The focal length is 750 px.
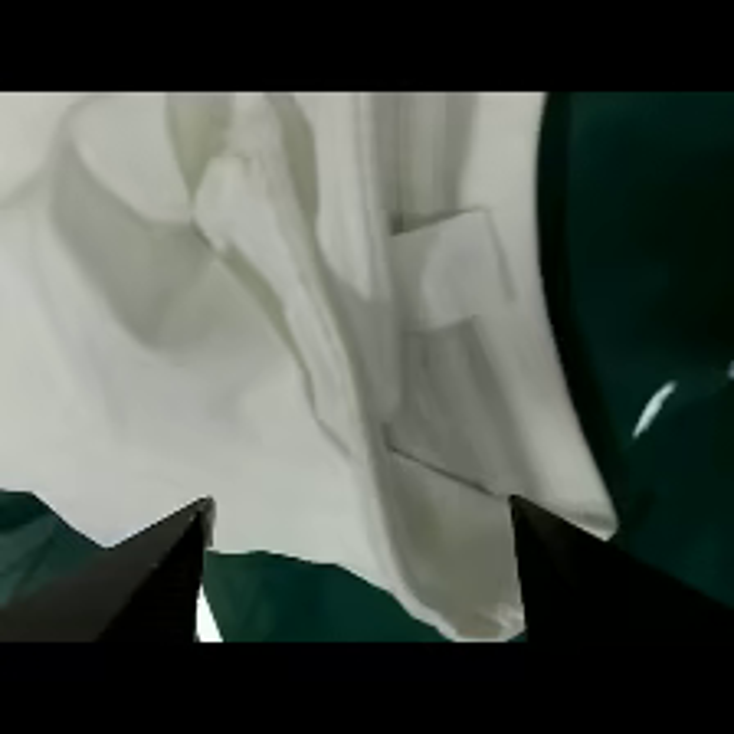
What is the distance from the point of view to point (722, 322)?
19.1 centimetres

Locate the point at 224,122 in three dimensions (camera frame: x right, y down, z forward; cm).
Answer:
(-2.7, -8.2, 21.7)

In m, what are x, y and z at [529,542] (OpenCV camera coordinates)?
(0.042, 0.027, 0.149)

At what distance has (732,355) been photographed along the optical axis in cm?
19.4

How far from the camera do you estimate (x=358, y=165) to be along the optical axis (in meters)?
0.199

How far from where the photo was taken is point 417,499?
0.809 ft

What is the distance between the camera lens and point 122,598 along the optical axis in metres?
0.120

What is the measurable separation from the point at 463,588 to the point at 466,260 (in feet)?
0.364

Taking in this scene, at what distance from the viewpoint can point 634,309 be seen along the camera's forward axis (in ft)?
0.658

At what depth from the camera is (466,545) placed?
24.9 cm

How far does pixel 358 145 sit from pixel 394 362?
64mm

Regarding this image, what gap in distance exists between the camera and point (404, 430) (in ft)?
0.783

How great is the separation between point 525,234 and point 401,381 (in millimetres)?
58

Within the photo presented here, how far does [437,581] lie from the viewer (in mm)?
252

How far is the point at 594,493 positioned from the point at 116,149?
0.184 m

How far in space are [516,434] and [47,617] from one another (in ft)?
0.513

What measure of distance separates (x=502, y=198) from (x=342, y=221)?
0.044 m

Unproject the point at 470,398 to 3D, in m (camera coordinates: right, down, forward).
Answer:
(0.046, -0.003, 0.229)
